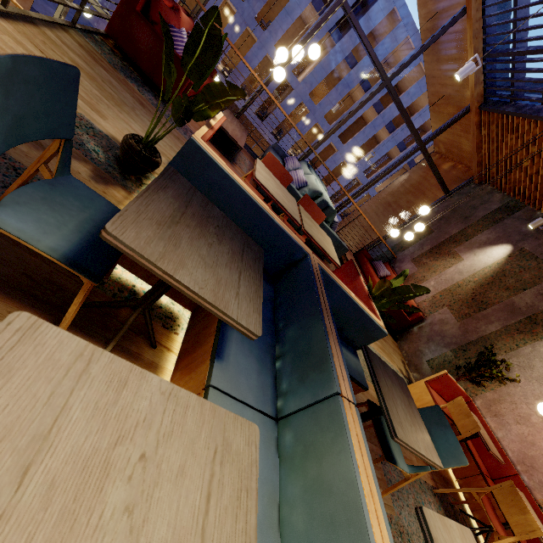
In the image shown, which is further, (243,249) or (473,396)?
(473,396)

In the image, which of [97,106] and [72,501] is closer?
[72,501]

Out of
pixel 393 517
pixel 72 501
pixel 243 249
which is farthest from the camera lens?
pixel 393 517

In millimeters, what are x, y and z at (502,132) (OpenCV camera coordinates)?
(5555, -3333, 6523)

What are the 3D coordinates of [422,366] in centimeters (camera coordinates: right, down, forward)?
(333, 209, 601)

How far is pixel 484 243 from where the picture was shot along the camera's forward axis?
6.76 m

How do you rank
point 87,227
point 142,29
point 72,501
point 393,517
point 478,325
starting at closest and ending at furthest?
point 72,501 → point 87,227 → point 393,517 → point 142,29 → point 478,325

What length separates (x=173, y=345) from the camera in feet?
5.46

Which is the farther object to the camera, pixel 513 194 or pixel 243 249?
pixel 513 194

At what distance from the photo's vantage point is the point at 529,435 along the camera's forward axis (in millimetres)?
4258

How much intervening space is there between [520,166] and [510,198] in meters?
0.91

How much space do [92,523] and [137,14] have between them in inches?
190

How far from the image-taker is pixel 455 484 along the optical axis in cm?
413

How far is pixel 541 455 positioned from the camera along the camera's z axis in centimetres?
405

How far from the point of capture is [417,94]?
69.7 ft

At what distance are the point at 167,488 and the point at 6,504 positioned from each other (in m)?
0.24

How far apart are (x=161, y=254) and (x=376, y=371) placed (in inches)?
63.8

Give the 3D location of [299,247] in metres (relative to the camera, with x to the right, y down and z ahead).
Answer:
(0.22, -0.18, 2.06)

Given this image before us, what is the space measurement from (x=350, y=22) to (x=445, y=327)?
7.22 meters

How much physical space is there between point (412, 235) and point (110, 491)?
662cm

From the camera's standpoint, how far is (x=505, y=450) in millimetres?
4348

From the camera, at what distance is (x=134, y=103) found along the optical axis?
317 cm

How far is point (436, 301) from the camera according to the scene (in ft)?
22.0
